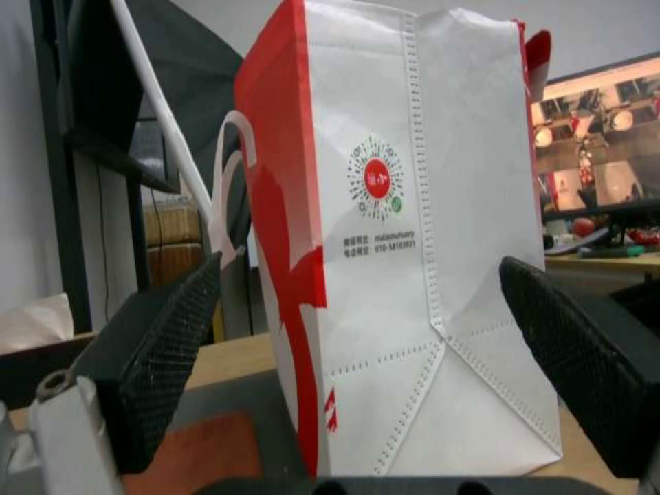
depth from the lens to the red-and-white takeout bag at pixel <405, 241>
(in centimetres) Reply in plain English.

The camera is separated from the red-and-white takeout bag at pixel <405, 241> by 25.5 cm.

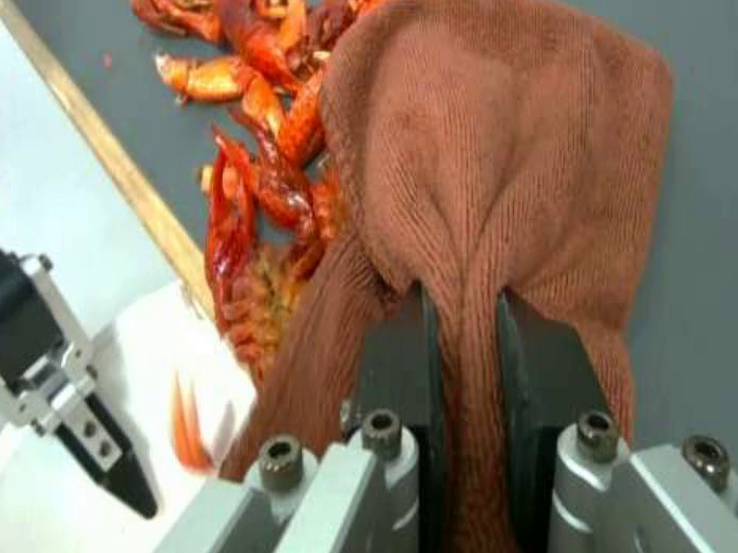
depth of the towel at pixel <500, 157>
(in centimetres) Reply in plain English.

The camera is separated from the towel at pixel <500, 157> by 14.7 cm.

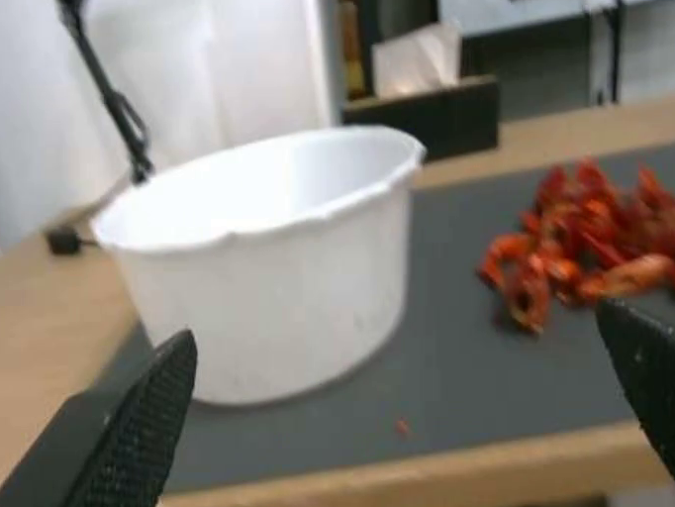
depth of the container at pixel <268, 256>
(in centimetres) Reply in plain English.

The camera is separated from the container at pixel <268, 256> by 29.5 cm.

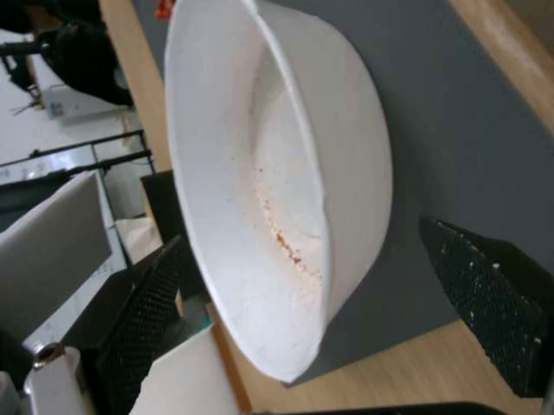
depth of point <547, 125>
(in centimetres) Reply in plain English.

The camera is separated from point <547, 125> by 14.0 cm.

